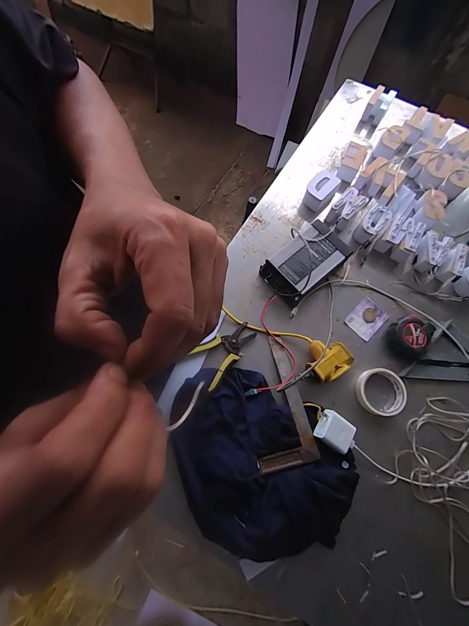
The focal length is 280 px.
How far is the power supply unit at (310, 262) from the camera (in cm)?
62.2
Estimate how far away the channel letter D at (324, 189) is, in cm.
68.5
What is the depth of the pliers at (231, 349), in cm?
57.7
